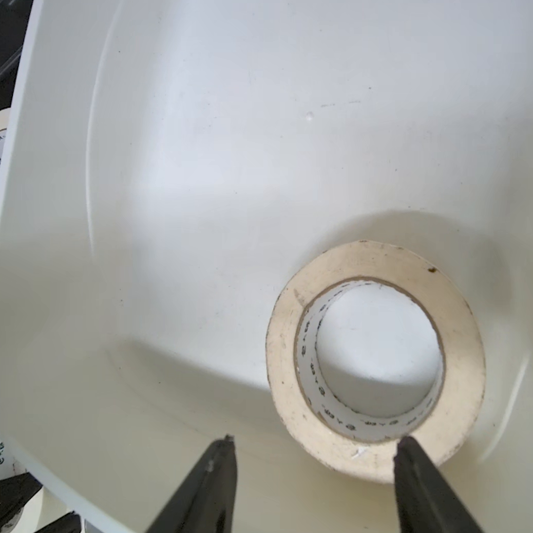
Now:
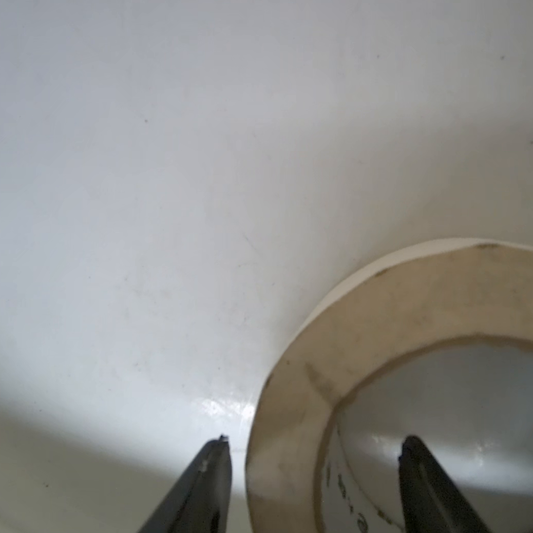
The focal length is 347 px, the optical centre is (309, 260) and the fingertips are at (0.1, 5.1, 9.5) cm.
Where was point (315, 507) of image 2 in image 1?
[294, 354]
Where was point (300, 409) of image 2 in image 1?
[290, 309]
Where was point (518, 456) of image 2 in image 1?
[406, 363]
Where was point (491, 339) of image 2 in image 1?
[365, 278]
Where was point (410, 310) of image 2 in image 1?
[334, 266]
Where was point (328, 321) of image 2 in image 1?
[303, 271]
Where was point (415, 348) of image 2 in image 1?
[336, 282]
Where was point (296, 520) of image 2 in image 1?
[285, 361]
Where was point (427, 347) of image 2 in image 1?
[341, 281]
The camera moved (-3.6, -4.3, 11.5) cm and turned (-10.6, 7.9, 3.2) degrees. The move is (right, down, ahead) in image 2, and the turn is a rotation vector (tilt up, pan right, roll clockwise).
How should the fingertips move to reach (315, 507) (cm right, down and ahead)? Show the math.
Match in image 1: (294, 354)
Lens distortion: small
Without the rotation = (294, 354) rotated by (10.6, -7.9, -3.2) degrees = (250, 290)
Parallax in y = 290 - 507 = -217 px
Pixels from centre = 290 - 260 = 30 px
Depth = (focal length * move down - pixels from centre * move ahead) / parallax = (347 * (-4.3) - 30 * 11.5) / (-217) = (-1492.1 - 345) / (-217) = -1837.1 / (-217) = 8.5 cm
Right of the camera ~ 0.1 cm
Down from the camera ~ 5.6 cm
Offset = (right, down, depth) - fingertips = (0.1, 5.6, 8.5) - (0.1, 5.1, 9.5) = (0.0, 0.5, -1.0) cm
Is that point where the fingertips would close? yes
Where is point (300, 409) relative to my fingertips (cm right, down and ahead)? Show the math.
Match in image 1: (290, 309)
Lens distortion: small
Without the rotation = (290, 309) rotated by (10.6, -7.9, -3.2) degrees = (243, 247)
Parallax in y = 247 - 409 = -162 px
Pixels from centre = 247 - 260 = -13 px
Depth = (focal length * move down - pixels from centre * move ahead) / parallax = (347 * (-4.3) - (-13) * 11.5) / (-162) = (-1492.1 - (-149.5)) / (-162) = -1342.6 / (-162) = 8.3 cm
Right of the camera ~ -0.2 cm
Down from the camera ~ 3.3 cm
Offset = (right, down, depth) - fingertips = (-0.2, 3.3, 8.3) - (0.1, 5.1, 9.5) = (-0.3, -1.8, -1.2) cm
Is that point where the fingertips would close? no
